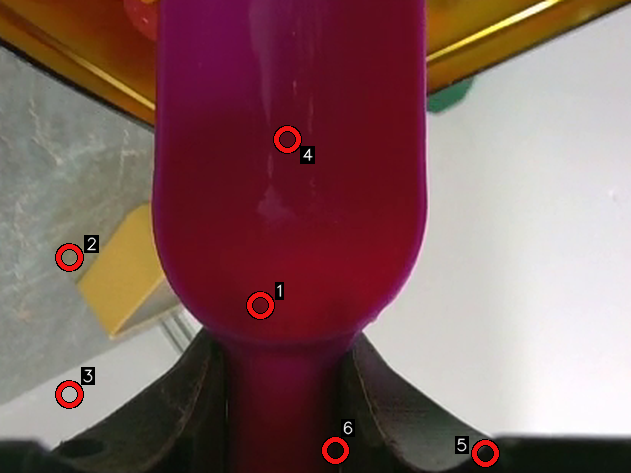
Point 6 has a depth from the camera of 11.5 centimetres.
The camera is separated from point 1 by 11.0 centimetres.
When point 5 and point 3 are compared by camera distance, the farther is point 3.
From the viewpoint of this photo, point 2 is 40.6 centimetres away.
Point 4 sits 10.5 centimetres from the camera.
